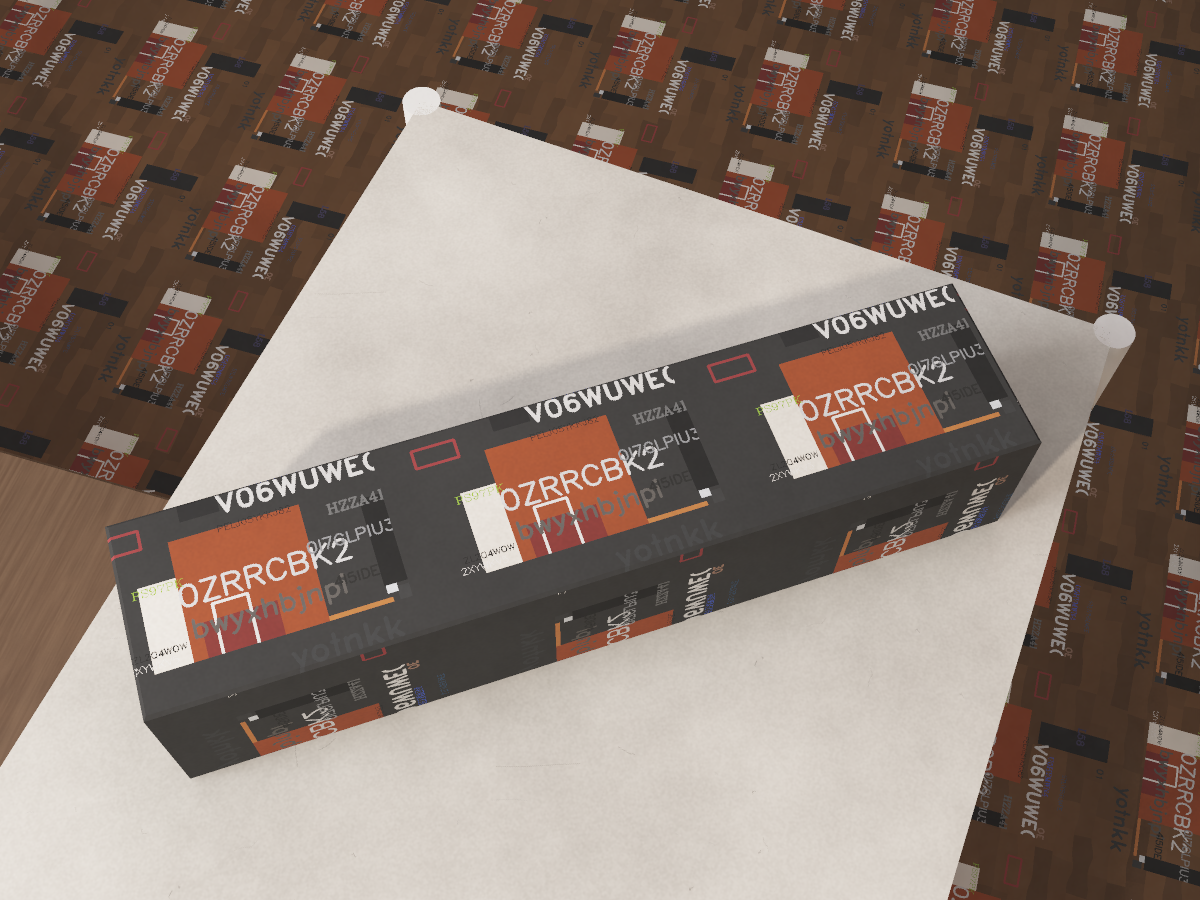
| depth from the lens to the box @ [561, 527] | 30.3 cm |
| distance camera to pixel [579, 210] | 39.4 cm |
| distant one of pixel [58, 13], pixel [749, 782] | pixel [58, 13] |
